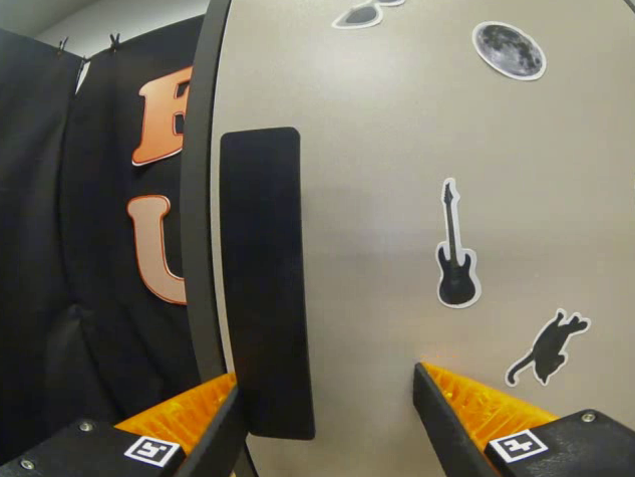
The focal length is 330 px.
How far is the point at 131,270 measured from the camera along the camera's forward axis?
2.829 feet

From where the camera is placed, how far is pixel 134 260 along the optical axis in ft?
2.85

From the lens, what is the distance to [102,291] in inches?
32.50

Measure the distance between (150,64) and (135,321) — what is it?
3.062ft

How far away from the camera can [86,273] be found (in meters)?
0.81

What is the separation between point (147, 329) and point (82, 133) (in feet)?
2.48

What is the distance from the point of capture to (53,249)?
2.611 feet

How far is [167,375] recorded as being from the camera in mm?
821

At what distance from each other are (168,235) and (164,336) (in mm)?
340

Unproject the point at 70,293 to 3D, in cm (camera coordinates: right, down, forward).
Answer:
(-77.1, 19.8, 80.0)

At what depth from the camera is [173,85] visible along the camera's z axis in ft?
2.85

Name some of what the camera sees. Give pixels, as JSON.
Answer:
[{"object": "shoe cabinet door", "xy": [464, 211]}]

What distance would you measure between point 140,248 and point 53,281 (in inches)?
13.54

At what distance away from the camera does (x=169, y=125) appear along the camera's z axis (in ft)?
2.87

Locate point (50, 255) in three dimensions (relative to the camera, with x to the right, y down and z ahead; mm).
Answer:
(-844, 65, 784)
